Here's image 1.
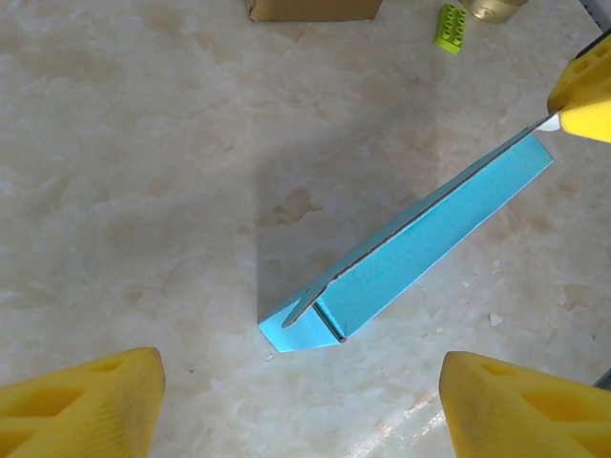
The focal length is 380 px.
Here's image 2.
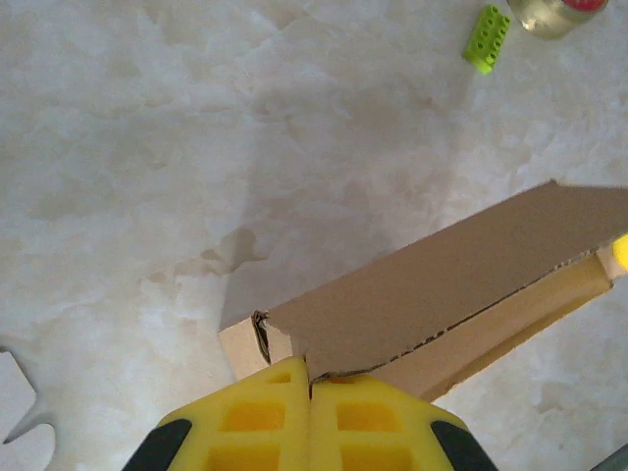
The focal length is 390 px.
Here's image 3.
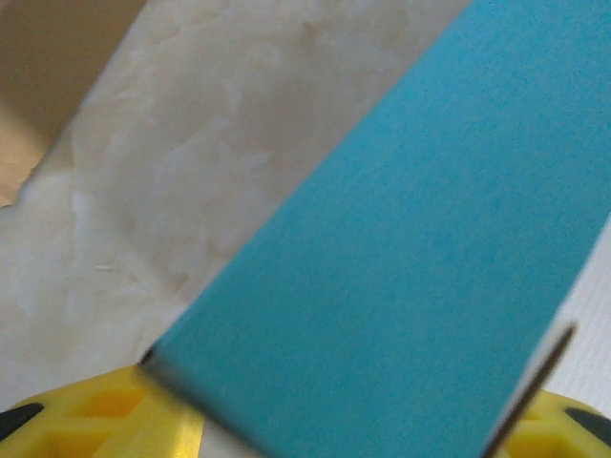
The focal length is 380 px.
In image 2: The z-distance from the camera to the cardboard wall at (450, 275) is 12.7 cm.
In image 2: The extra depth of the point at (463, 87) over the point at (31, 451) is 14.5 cm.
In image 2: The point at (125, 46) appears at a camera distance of 26.7 cm.
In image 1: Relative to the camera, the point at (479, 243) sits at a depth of 37.3 cm.
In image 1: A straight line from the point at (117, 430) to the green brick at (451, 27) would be 51.7 cm long.
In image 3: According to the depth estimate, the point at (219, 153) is 18.1 cm from the camera.
